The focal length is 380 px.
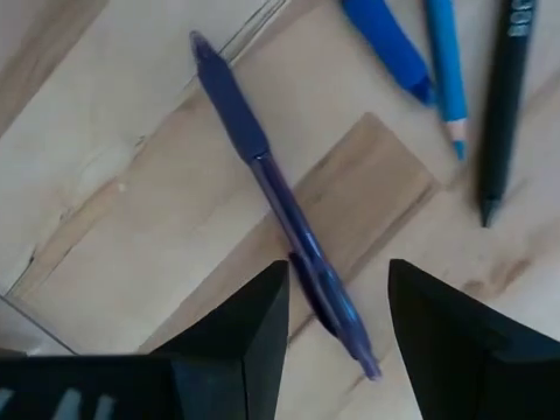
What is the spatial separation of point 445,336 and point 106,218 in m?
0.13

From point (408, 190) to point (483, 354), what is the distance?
0.09 meters

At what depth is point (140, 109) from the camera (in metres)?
0.14

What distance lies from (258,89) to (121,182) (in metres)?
0.06

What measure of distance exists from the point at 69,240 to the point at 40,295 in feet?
0.09

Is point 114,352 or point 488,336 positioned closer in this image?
point 488,336

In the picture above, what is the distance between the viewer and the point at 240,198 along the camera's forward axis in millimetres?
143

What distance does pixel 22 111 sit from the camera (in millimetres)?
141

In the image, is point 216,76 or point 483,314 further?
point 216,76

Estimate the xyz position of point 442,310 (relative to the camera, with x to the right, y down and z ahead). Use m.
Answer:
(0.032, 0.020, 0.072)

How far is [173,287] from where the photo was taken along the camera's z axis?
0.498 feet

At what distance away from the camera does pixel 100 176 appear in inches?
5.69

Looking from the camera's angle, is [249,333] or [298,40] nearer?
[249,333]

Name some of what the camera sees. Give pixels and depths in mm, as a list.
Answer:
- black pen (506, 105): 125 mm
- dark blue pen (272, 191): 139 mm

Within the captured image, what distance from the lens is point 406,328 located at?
0.09 m

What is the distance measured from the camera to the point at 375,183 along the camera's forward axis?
0.14 metres

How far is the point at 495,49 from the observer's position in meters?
0.13

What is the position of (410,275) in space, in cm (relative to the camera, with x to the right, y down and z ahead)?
(3.2, 1.6, 9.1)
